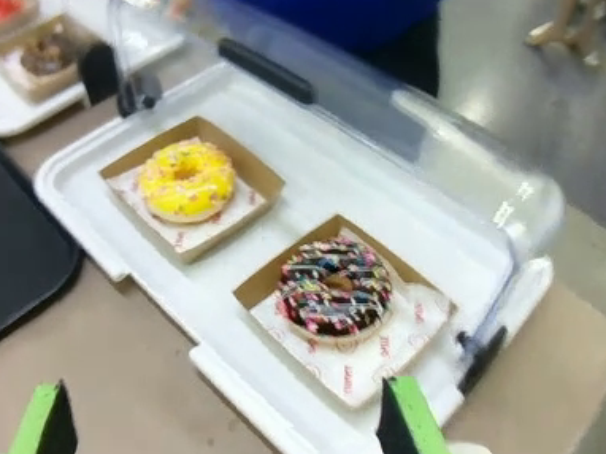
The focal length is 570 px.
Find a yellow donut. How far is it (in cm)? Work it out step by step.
Position in the image: (189, 178)
Edges: (146, 203), (231, 160)
Size in the image = sqrt((231 - 146)^2 + (203 - 160)^2) = 95 px
True size ≈ 9.3 cm
Depth = focal length * true size / size in the image = 570 * 9.3 / 95 = 55.8 cm
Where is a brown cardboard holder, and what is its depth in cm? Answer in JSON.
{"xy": [264, 181], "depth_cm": 55.9}
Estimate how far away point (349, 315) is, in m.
0.452
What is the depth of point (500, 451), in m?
0.405
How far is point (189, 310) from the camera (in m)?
0.490
